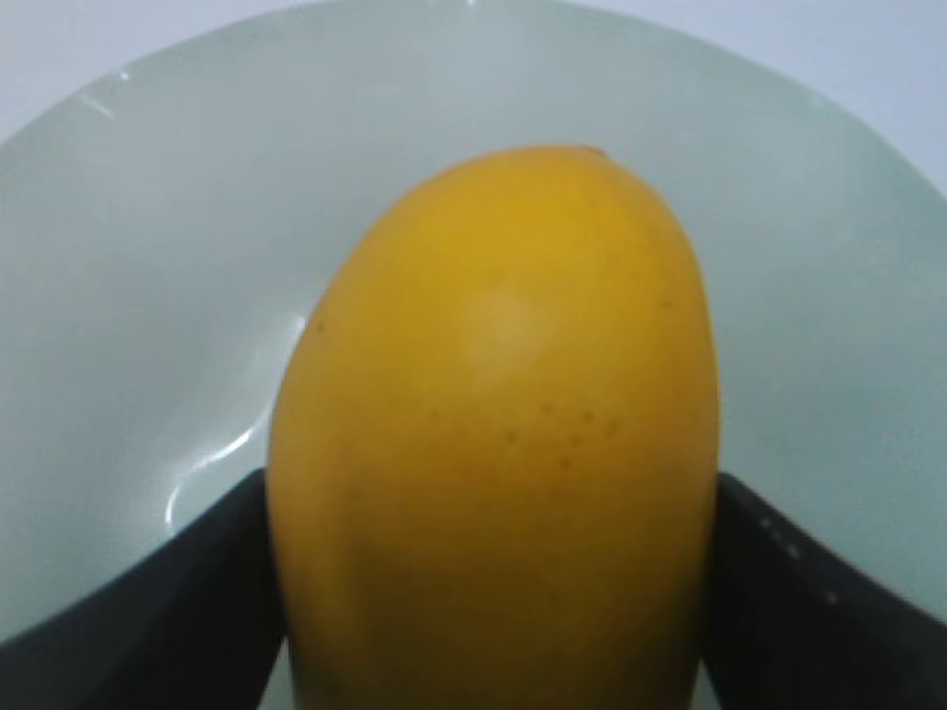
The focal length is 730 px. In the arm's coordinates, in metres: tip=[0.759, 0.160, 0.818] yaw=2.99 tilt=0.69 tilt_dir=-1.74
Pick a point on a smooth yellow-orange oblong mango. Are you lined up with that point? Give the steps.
Smooth yellow-orange oblong mango: pixel (496, 429)
Where the gripper would land if lowered vertically: (486, 520)
Error right in the image ~ -0.001 m
Error up in the image ~ 0.007 m
Image right, in the arm's axes = (cos(yaw), sin(yaw)) = (cos(2.99), sin(2.99)) = (-0.989, 0.151)
Image up, in the arm's axes = (-sin(yaw), cos(yaw)) = (-0.151, -0.989)
Move = error right * image right + error up * image up = -0.001 * (-0.989, 0.151) + 0.007 * (-0.151, -0.989) = (0.000, -0.007) m
Target = tip + move = (0.759, 0.160) + (0.000, -0.007) = (0.759, 0.153) m
Distance to move = sqrt(0.000**2 + (-0.007)**2) = 0.007 m
Lined up (within 0.02 m)? 0.007 < 0.02, so yes
